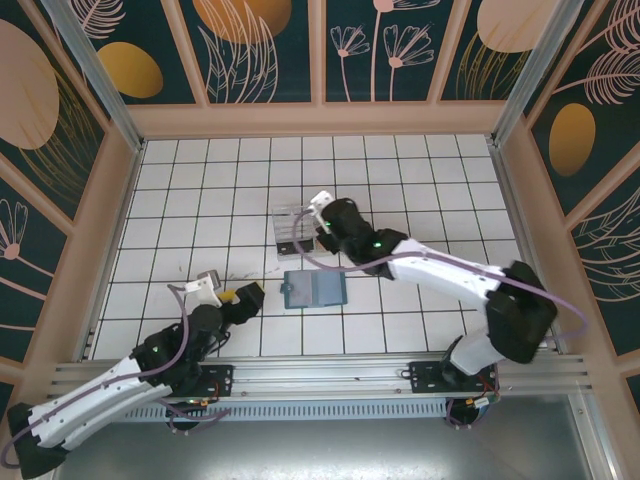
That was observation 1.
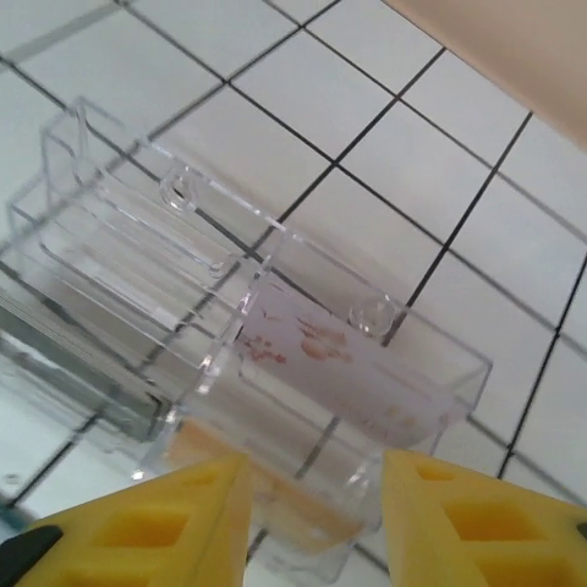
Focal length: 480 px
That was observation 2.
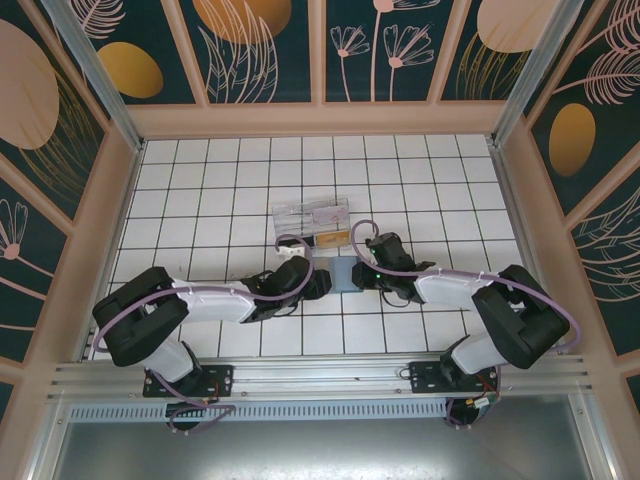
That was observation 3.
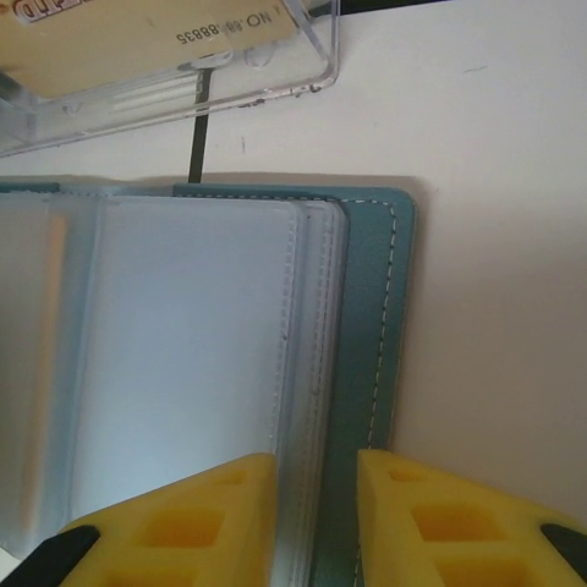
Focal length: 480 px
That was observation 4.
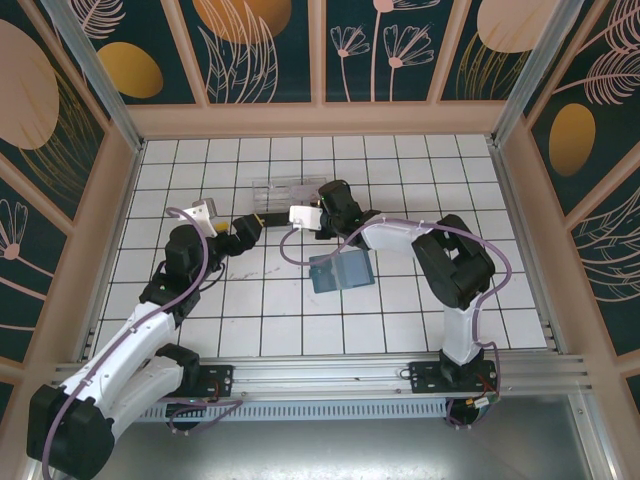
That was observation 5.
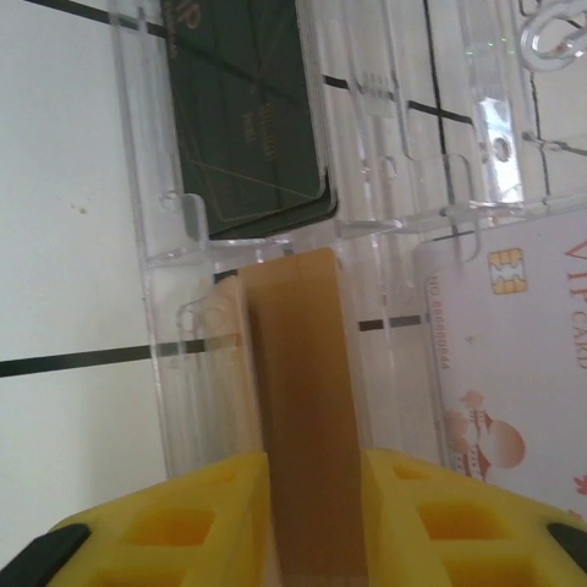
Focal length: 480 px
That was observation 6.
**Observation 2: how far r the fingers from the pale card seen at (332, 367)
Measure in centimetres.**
10.3

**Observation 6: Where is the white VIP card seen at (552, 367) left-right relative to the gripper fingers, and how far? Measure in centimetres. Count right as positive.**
5.8

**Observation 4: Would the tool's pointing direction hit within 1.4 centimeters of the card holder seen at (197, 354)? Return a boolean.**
False

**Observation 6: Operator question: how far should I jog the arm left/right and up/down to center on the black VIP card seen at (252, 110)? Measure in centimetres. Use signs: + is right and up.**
[-1.6, 6.0]

